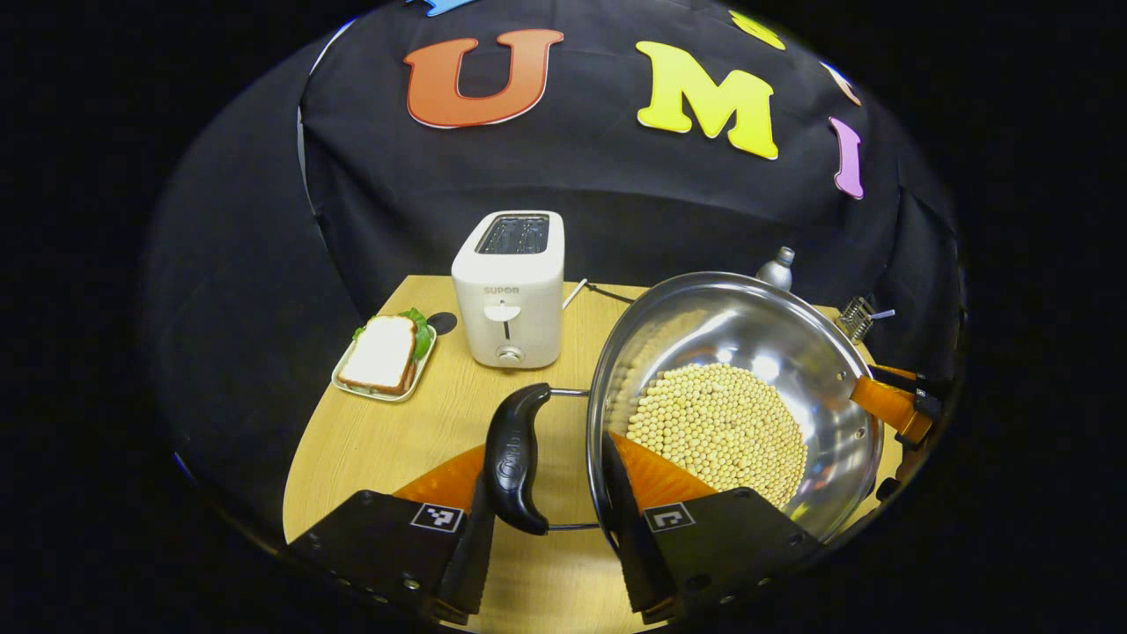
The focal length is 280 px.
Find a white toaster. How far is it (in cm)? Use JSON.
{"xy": [506, 271], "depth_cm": 26.6}
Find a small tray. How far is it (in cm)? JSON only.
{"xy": [420, 364], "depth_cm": 34.0}
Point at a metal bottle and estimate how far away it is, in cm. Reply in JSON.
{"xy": [772, 274], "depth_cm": 33.6}
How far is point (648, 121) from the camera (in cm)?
37.8
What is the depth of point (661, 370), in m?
0.213
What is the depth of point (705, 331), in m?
0.221
